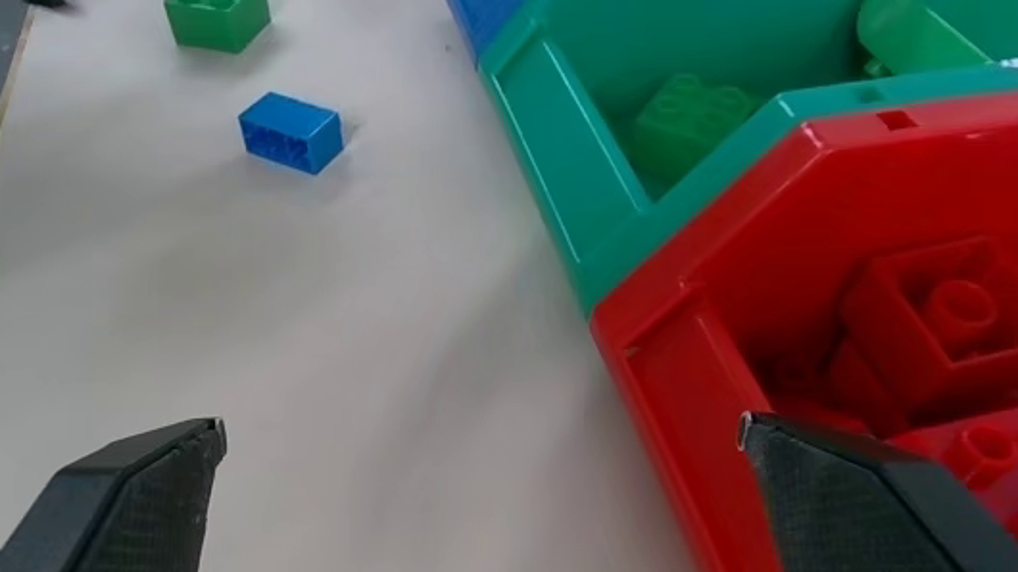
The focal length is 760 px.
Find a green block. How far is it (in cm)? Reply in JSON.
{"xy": [219, 10], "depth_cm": 30.8}
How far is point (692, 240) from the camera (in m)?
0.161
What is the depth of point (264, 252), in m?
0.247
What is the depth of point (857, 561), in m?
0.076
